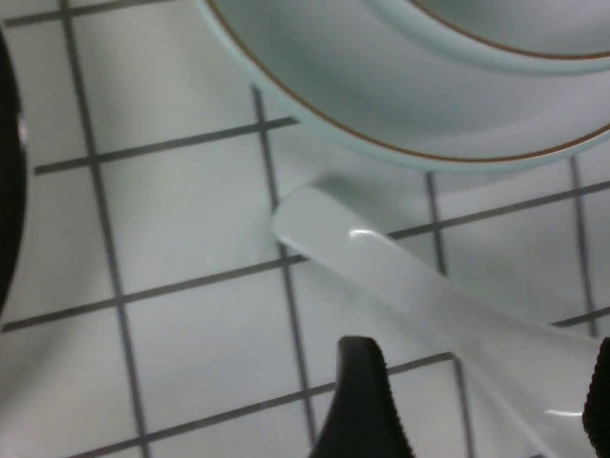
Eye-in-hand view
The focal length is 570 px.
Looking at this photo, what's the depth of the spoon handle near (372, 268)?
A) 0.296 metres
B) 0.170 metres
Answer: B
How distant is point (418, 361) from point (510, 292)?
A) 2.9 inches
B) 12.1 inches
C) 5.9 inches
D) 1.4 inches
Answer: D
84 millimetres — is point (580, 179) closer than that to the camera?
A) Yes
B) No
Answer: B
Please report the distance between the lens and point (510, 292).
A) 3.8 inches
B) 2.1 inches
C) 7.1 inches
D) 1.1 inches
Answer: C
